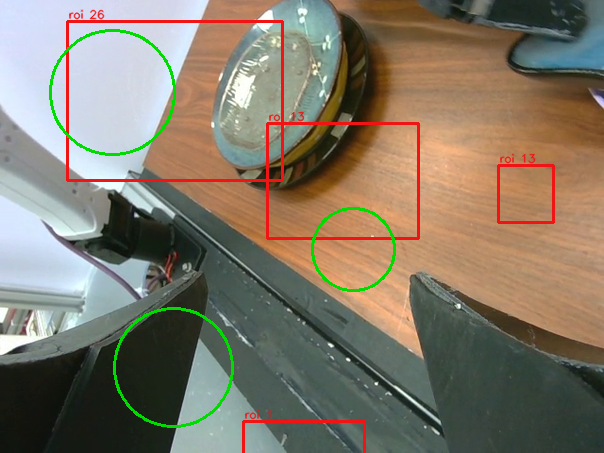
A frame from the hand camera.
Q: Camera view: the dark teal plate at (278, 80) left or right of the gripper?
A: Left, as far as I can tell.
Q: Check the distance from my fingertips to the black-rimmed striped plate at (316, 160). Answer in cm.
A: I'd put it at 25.7 cm.
